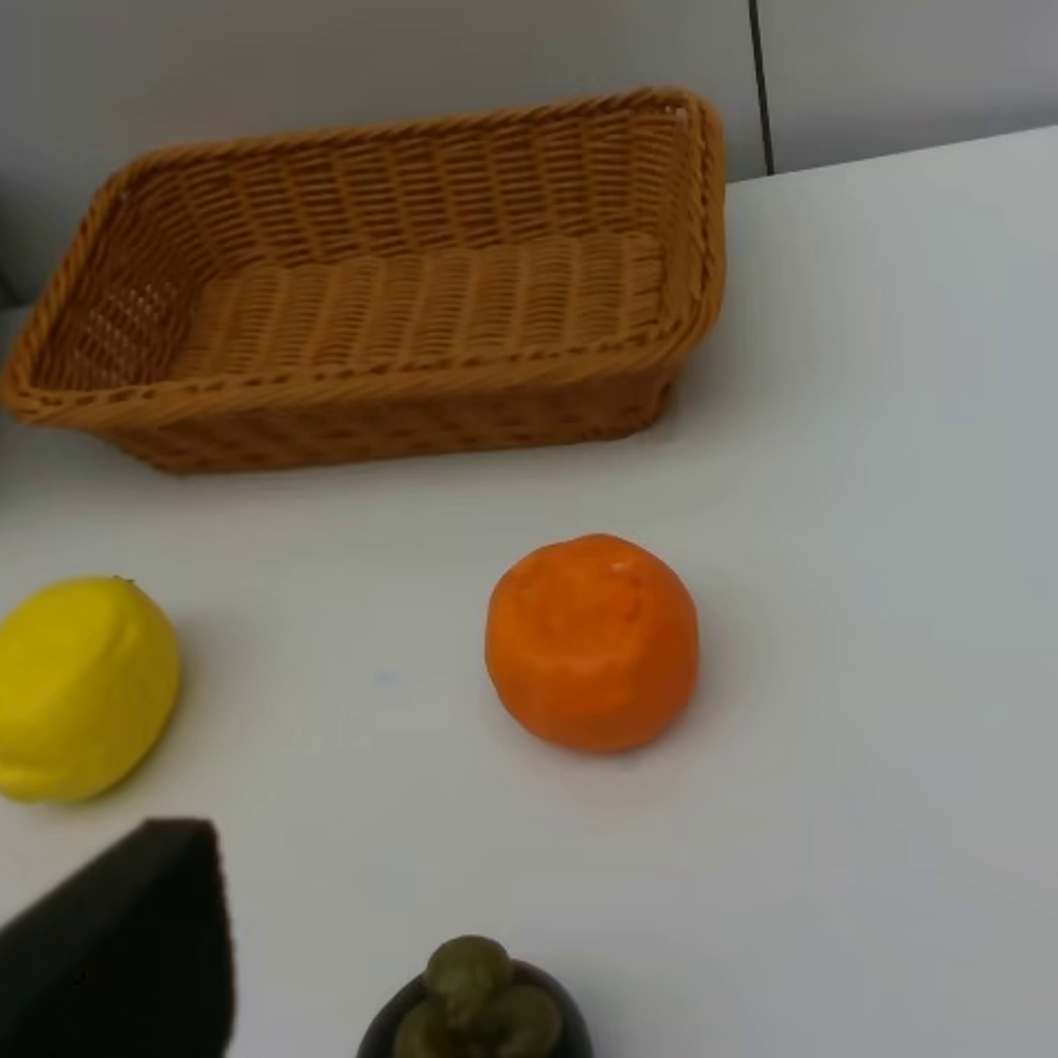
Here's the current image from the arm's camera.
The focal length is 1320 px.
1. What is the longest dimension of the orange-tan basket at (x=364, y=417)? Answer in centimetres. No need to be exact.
Somewhere around 29 centimetres.
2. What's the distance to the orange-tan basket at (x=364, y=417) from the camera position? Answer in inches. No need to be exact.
Roughly 21 inches from the viewpoint.
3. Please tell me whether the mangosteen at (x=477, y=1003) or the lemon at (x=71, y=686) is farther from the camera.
The lemon sits farther back.
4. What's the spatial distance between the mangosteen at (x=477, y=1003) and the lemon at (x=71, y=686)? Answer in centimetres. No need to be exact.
I'd say 19 centimetres.
